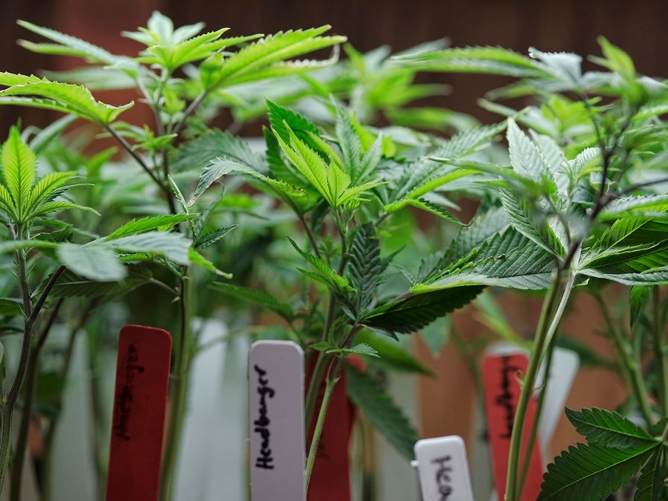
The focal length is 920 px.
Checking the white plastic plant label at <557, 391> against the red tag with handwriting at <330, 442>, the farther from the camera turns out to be the white plastic plant label.
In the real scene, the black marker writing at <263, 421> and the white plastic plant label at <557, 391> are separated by 0.13 m, point to point.
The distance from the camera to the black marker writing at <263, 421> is 0.28 m.
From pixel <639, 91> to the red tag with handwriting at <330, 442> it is 0.15 m.
